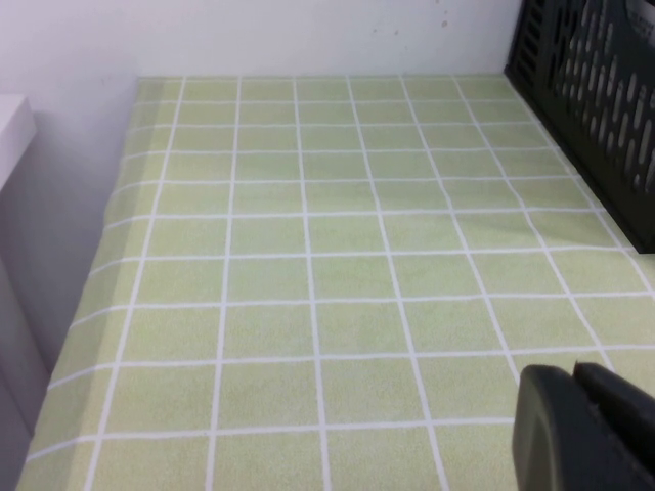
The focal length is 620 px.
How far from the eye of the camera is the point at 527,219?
0.416 meters

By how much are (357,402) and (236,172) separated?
0.218 metres

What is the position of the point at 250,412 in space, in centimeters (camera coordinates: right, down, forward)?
(-3.6, 7.4, 28.8)

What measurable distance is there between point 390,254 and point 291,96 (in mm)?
229

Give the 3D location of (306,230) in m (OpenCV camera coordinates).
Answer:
(-0.014, -0.014, 0.399)

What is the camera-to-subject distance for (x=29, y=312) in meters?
0.710

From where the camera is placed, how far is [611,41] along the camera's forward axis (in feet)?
1.389

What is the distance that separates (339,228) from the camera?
40.2cm

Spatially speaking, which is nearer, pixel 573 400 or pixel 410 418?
pixel 573 400

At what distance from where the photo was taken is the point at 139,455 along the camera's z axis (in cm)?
26.9

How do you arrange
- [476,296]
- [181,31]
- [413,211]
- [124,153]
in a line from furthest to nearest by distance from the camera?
[181,31] → [124,153] → [413,211] → [476,296]

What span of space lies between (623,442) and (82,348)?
0.288 metres

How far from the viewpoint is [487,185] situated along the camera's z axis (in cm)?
44.8

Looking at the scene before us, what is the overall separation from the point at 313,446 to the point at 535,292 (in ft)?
0.541

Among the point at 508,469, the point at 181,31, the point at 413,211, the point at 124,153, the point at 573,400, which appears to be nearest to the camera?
the point at 573,400

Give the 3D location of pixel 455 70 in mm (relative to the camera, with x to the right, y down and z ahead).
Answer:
(122, -175, 598)

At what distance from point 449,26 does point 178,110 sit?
0.839 feet

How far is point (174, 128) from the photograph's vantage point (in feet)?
1.644

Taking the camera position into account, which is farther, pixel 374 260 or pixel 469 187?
pixel 469 187

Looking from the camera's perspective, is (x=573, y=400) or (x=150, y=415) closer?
(x=573, y=400)

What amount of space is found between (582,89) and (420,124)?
0.409 feet

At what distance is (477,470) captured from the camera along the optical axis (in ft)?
0.882

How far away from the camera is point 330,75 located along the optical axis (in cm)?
58.6
